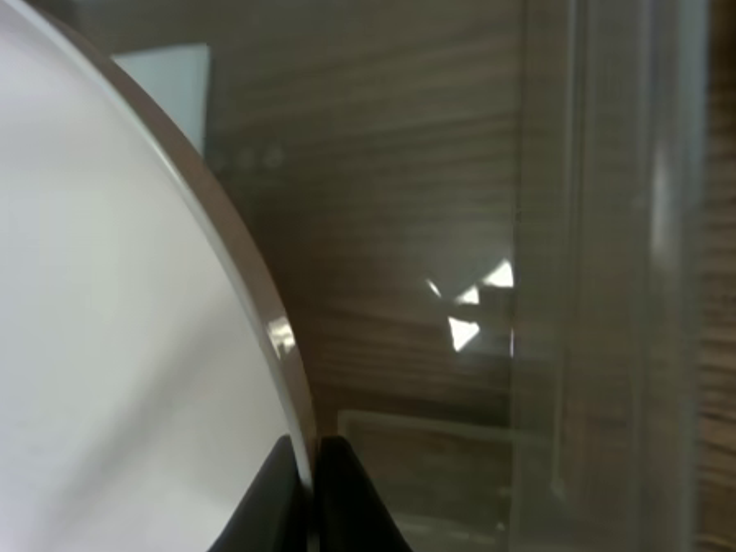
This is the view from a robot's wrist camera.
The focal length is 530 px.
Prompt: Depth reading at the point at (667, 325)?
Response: 20.7 centimeters or so.

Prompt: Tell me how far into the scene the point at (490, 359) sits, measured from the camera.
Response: About 22.1 centimeters.

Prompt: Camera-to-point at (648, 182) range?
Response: Roughly 21.2 centimeters from the viewpoint.

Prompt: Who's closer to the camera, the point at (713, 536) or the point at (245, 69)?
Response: The point at (713, 536).

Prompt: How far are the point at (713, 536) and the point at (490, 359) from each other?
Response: About 9.3 centimeters.

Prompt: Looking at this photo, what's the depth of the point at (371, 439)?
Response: Approximately 23.0 centimeters.

